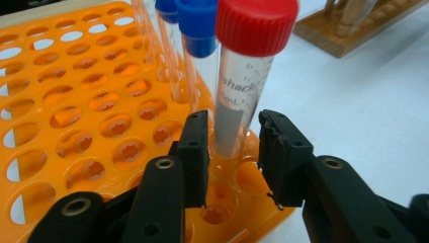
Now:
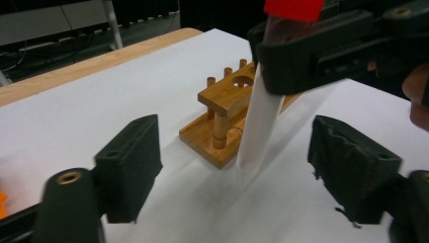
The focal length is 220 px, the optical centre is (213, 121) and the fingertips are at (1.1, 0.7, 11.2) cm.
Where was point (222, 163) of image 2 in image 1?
[344, 51]
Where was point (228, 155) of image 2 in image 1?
[351, 44]
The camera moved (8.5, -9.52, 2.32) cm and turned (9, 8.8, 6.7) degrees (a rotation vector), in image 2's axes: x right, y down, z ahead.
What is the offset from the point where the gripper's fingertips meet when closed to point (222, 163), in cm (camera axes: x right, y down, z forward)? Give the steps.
In image 1: (344, 51)
Lens distortion: small
Corrected for the turn = (344, 51) rotated by (-9, -8.8, -6.7) degrees = (292, 80)
Disparity in y = 80 − 163 = -83 px
Pixels from centre = 80 − 121 = -41 px
Depth = (focal length × move down − pixels from centre × move ahead) ÷ disparity = (220 × (-9.52) − (-41) × 2.32) ÷ (-83) = (-2094.4 − (-95.12)) ÷ (-83) = -1999.28 ÷ (-83) = 24.1 cm
Right of the camera = (x − centre x) × depth ÷ focal length = (222 − 213) × 24.1 ÷ 220 = 1.0 cm
Down from the camera = (y − centre y) × depth ÷ focal length = (163 − 121) × 24.1 ÷ 220 = 4.6 cm
Offset = (right, down, depth) − fingertips = (1.0, 4.6, 24.1) − (1.1, 0.7, 11.2) = (-0.1, 3.9, 12.9) cm
Between the fingers? no
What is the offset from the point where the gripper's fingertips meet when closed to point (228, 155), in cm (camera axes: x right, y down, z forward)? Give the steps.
In image 1: (351, 44)
Lens distortion: small
Corrected for the turn = (351, 44) rotated by (-9, -8.8, -6.7) degrees = (296, 73)
Disparity in y = 73 − 155 = -82 px
Pixels from centre = 73 − 121 = -48 px
Depth = (focal length × move down − pixels from centre × move ahead) ÷ disparity = (220 × (-9.52) − (-48) × 2.32) ÷ (-82) = (-2094.4 − (-111.36)) ÷ (-82) = -1983.04 ÷ (-82) = 24.2 cm
Right of the camera = (x − centre x) × depth ÷ focal length = (228 − 213) × 24.2 ÷ 220 = 1.6 cm
Down from the camera = (y − centre y) × depth ÷ focal length = (155 − 121) × 24.2 ÷ 220 = 3.7 cm
Offset = (right, down, depth) − fingertips = (1.6, 3.7, 24.2) − (1.1, 0.7, 11.2) = (0.5, 3.0, 13.0) cm
Between the fingers? no
